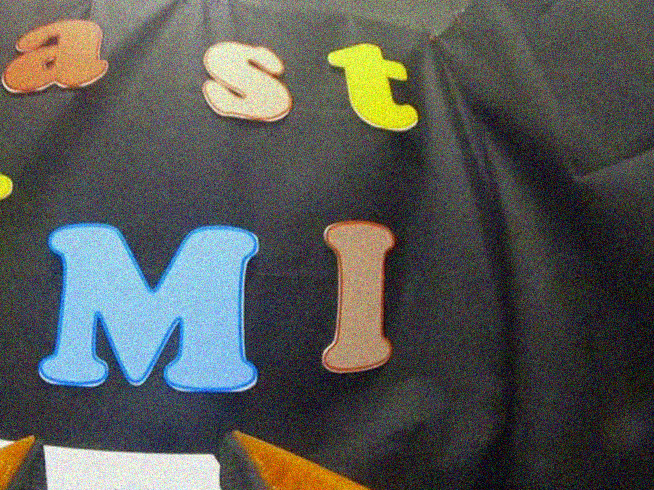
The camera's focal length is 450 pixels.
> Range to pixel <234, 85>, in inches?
about 32.1 inches
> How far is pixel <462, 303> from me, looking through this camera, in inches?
about 33.3 inches
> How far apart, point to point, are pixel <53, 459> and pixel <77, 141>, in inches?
about 22.8 inches
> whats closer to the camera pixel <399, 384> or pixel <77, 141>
pixel <77, 141>
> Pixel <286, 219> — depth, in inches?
about 29.4 inches
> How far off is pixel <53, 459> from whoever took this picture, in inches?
about 15.6 inches
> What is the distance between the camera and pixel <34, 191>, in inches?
about 23.4 inches
